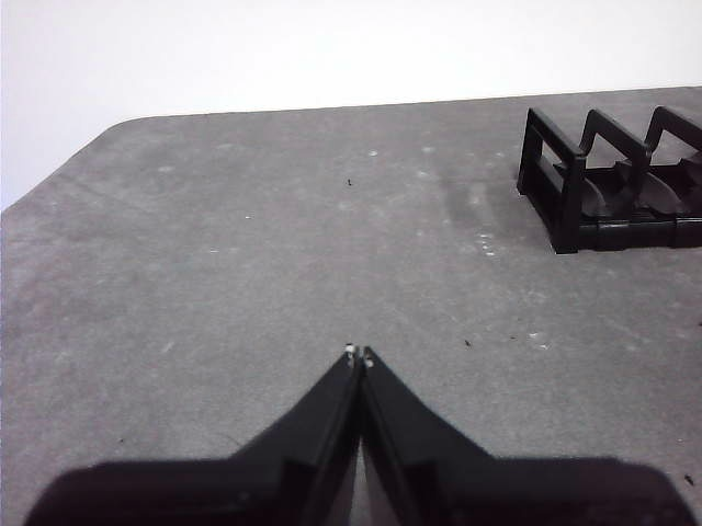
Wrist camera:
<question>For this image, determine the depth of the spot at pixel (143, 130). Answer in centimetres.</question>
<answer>69.8</answer>
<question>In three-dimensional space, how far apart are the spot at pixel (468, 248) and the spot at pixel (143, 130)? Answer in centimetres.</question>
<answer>52.1</answer>
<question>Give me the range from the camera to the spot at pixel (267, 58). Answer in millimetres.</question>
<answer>711</answer>
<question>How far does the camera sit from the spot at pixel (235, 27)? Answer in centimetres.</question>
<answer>68.9</answer>
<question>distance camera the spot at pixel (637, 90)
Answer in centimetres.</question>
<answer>74.6</answer>
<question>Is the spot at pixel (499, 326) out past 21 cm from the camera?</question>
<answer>Yes</answer>
